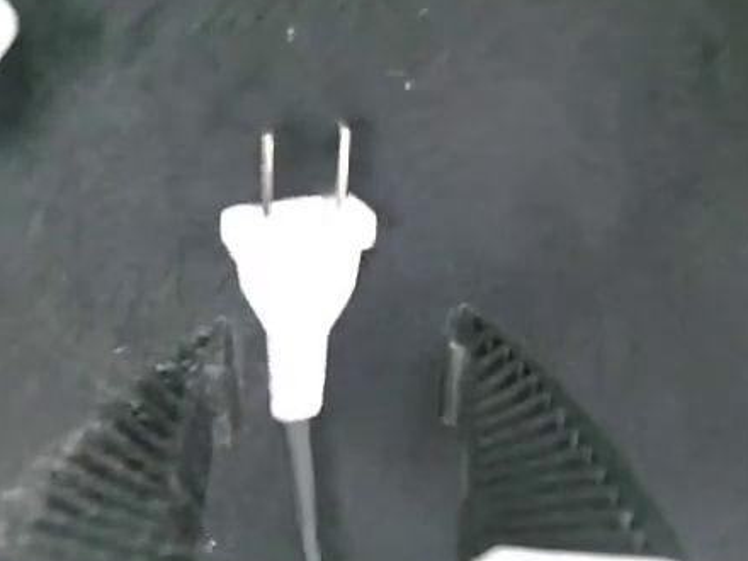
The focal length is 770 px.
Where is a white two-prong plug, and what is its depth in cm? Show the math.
Location: (296, 249)
Endpoints: (242, 289), (361, 254)
Size in pixels = sqrt((361 - 242)**2 + (289 - 254)**2) = 124 px
Physical size ~ 2.1 cm
Distance from the camera = focal length * physical size / size in pixels = 770 * 2.1 / 124 = 13.0 cm
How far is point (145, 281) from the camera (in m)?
0.13
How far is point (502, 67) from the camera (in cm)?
13.0
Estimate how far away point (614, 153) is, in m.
0.14
